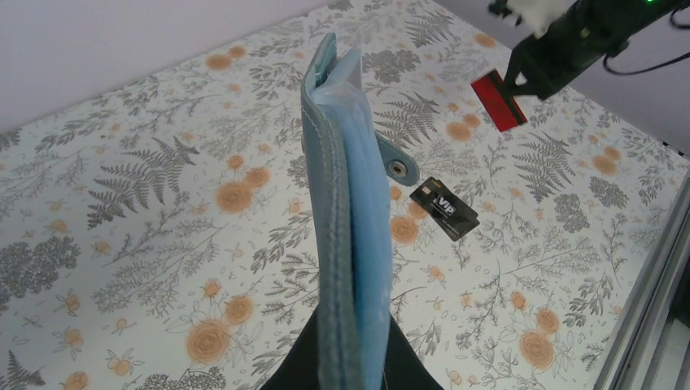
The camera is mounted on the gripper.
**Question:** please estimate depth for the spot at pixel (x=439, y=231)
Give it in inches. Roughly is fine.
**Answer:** 18 inches

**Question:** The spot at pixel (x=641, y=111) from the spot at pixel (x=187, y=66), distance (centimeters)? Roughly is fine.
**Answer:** 84 centimeters

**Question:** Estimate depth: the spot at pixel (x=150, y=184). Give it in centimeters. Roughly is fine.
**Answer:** 44 centimeters

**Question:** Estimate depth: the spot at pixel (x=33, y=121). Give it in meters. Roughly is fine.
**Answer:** 0.46 meters

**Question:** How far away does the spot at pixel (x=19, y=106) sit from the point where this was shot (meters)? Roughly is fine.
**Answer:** 0.45 meters

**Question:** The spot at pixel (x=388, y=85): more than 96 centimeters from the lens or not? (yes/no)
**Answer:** no

